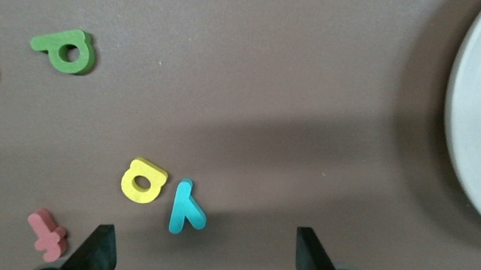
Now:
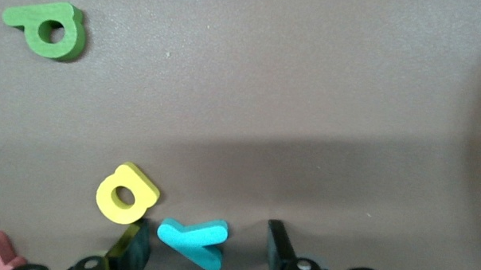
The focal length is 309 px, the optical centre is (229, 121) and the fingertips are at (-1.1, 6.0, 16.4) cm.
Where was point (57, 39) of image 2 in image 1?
[74, 58]
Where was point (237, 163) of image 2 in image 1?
[222, 144]
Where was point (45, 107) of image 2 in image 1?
[68, 111]
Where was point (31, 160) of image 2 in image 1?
[62, 153]
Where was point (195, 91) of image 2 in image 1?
[183, 89]
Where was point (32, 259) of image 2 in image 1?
[70, 227]
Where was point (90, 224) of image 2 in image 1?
[117, 203]
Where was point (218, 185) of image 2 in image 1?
[210, 163]
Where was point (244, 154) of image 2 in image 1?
[226, 137]
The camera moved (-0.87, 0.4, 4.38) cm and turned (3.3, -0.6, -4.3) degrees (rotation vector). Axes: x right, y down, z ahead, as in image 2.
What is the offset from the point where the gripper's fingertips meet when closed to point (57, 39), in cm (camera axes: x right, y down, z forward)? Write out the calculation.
Match in image 1: (74, 58)
Lens distortion: small
Without the rotation = (74, 58) rotated by (-3.3, 0.6, 4.3) degrees = (84, 66)
Shift in x = 84 - 57 = 27 px
Pixels from centre = 84 - 229 = -145 px
Depth = (focal length * move right - pixels from centre * move ahead) / shift = (309 * (-0.87) - (-145) * 4.38) / 27 = (-268.83 - (-635.1)) / 27 = 366.27 / 27 = 13.6 cm
Right of the camera = (x - centre x) * depth / focal length = (57 - 229) * 13.6 / 309 = -7.6 cm
Down from the camera = (y - centre y) * depth / focal length = (39 - 121) * 13.6 / 309 = -3.6 cm
From the fingertips = (right, down, depth) - fingertips = (-7.6, -3.6, 13.6) - (-1.1, 6.0, 16.4) = (-6.5, -9.6, -2.8) cm
Between the fingers? no
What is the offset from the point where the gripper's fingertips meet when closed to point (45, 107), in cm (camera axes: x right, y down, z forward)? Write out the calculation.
Match in image 1: (68, 111)
Lens distortion: small
Without the rotation = (68, 111) rotated by (-3.3, 0.6, 4.3) degrees = (73, 117)
Shift in x = 73 - 45 = 28 px
Pixels from centre = 73 - 229 = -156 px
Depth = (focal length * move right - pixels from centre * move ahead) / shift = (309 * (-0.87) - (-156) * 4.38) / 28 = (-268.83 - (-683.28)) / 28 = 414.45 / 28 = 14.8 cm
Right of the camera = (x - centre x) * depth / focal length = (45 - 229) * 14.8 / 309 = -8.8 cm
Down from the camera = (y - centre y) * depth / focal length = (107 - 121) * 14.8 / 309 = -0.7 cm
From the fingertips = (right, down, depth) - fingertips = (-8.8, -0.7, 14.8) - (-1.1, 6.0, 16.4) = (-7.7, -6.7, -1.6) cm
Between the fingers? no
